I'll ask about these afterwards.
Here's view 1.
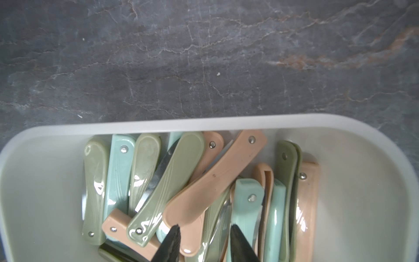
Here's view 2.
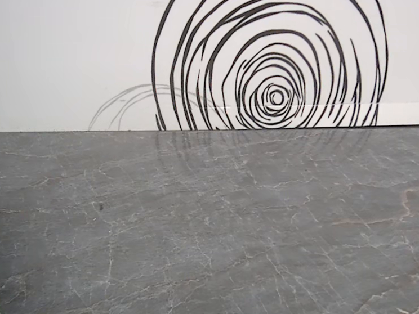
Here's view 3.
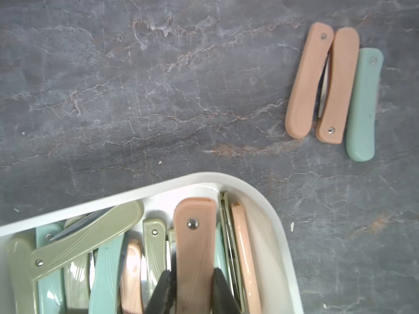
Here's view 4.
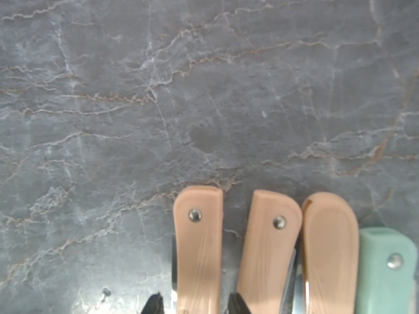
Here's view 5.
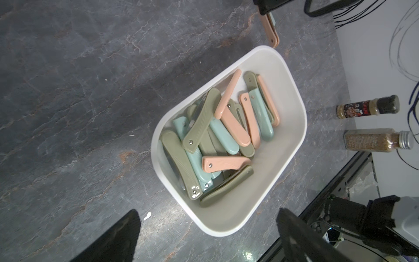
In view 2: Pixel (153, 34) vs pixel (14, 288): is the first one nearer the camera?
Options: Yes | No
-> No
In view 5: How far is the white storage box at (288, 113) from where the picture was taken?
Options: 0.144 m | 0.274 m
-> 0.274 m
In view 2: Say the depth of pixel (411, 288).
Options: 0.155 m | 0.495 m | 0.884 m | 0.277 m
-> 0.277 m
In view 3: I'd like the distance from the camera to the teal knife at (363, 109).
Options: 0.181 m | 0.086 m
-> 0.181 m
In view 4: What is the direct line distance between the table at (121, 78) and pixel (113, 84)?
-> 0.004 m
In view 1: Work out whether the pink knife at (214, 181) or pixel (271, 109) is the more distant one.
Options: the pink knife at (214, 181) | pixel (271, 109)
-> pixel (271, 109)
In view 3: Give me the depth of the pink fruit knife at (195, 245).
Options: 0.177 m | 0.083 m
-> 0.083 m
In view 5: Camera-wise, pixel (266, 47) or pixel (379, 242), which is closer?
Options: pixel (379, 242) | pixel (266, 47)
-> pixel (266, 47)
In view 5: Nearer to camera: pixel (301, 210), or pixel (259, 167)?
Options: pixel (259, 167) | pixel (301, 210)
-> pixel (259, 167)
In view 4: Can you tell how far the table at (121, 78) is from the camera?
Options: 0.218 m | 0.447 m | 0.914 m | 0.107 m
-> 0.107 m
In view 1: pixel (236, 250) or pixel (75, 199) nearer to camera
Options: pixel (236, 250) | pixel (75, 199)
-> pixel (236, 250)
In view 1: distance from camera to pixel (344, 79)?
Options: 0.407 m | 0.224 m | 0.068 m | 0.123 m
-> 0.123 m
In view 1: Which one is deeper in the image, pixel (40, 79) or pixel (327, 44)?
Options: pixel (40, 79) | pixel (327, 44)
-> pixel (40, 79)
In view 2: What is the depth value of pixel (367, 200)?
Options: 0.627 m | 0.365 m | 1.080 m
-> 0.365 m
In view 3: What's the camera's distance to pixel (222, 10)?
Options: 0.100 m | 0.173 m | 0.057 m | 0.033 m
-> 0.173 m
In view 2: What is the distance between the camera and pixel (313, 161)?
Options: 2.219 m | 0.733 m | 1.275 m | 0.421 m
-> 0.421 m
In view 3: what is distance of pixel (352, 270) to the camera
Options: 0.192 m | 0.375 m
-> 0.192 m
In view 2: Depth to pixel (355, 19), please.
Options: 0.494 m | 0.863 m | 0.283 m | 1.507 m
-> 0.494 m
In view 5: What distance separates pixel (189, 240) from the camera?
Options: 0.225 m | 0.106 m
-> 0.225 m
